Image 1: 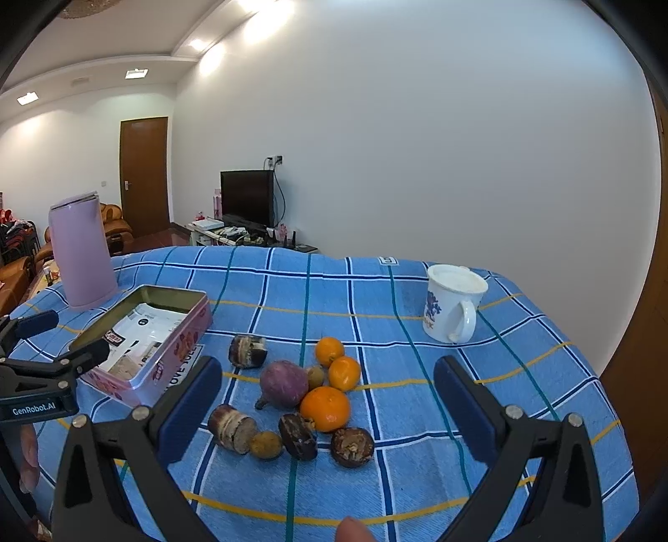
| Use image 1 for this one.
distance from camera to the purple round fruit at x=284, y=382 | 8.9 inches |
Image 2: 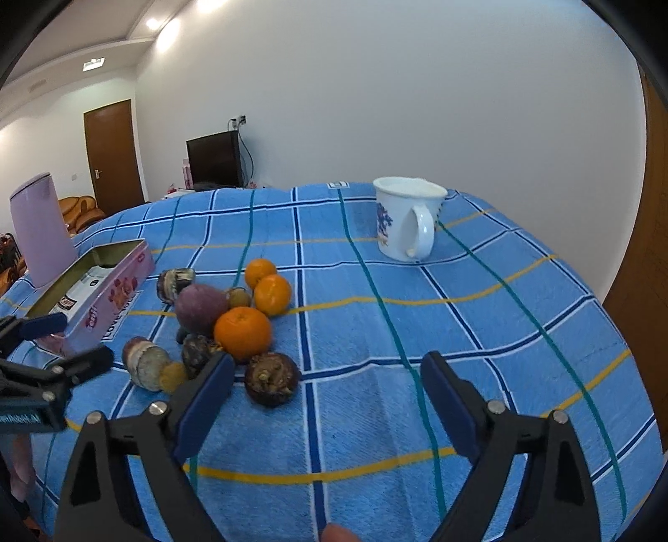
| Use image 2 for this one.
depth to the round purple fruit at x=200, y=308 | 7.6 inches |
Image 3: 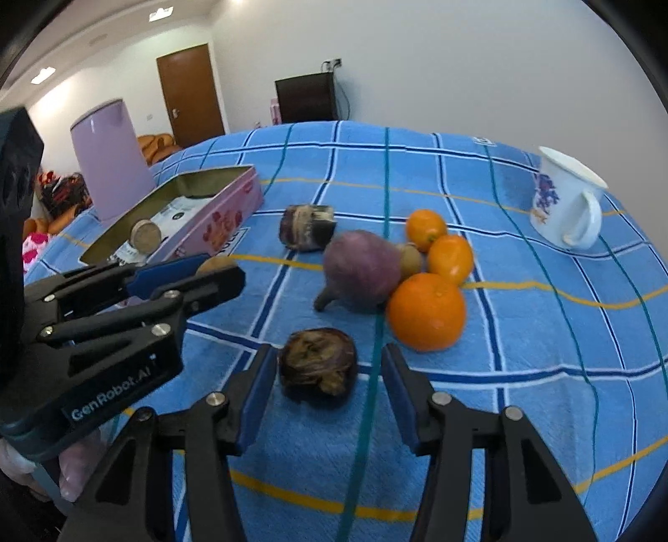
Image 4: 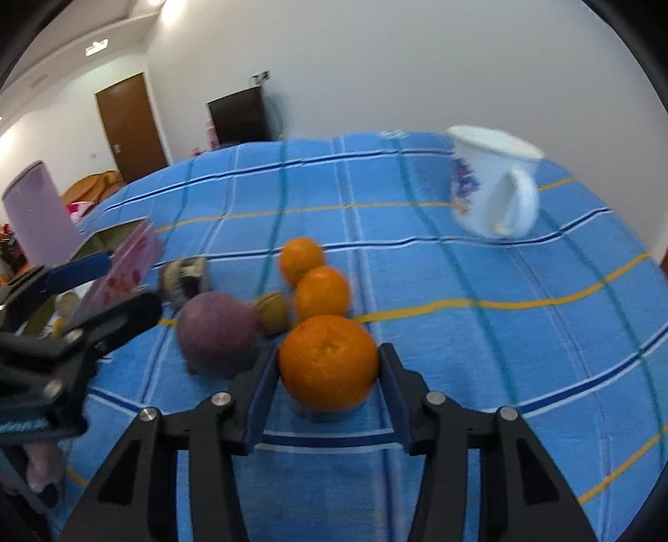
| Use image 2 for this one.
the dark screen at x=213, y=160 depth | 68.8 inches |
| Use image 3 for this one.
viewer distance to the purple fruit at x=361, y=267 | 5.5 inches |
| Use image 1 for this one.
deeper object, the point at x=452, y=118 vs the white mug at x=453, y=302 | The point at x=452, y=118 |
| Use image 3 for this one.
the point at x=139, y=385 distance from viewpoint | 2.4 inches |
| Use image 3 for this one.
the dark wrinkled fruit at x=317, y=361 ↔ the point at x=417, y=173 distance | 11.7 inches |
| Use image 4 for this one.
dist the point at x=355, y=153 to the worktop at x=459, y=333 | 10.0 inches |
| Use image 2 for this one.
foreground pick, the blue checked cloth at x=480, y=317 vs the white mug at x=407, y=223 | The blue checked cloth |
